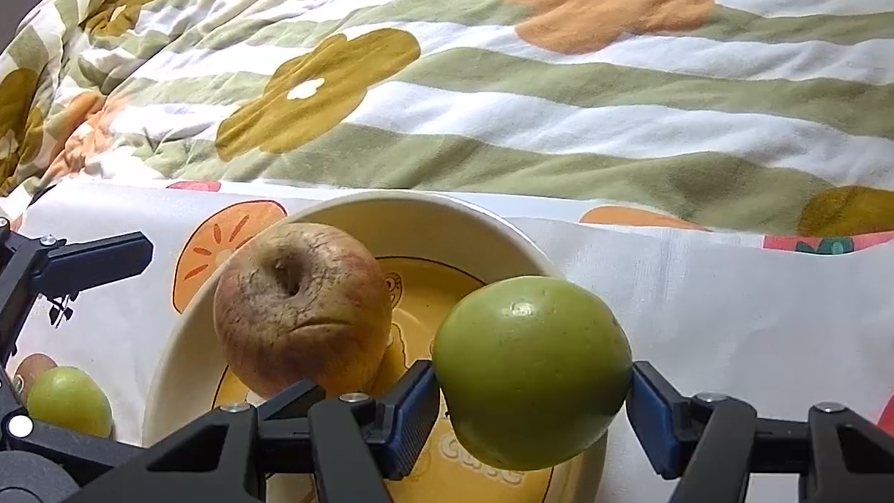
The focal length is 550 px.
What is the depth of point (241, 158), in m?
0.623
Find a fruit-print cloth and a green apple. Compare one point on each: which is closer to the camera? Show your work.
Fruit-print cloth: at (741, 277), depth ≈ 22.3 cm
Green apple: at (532, 372), depth ≈ 12.0 cm
Comparison: 12.0 < 22.3
Closer: green apple
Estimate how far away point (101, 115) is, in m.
0.847
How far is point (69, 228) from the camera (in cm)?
34.3
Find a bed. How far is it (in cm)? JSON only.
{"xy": [558, 72], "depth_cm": 59.3}
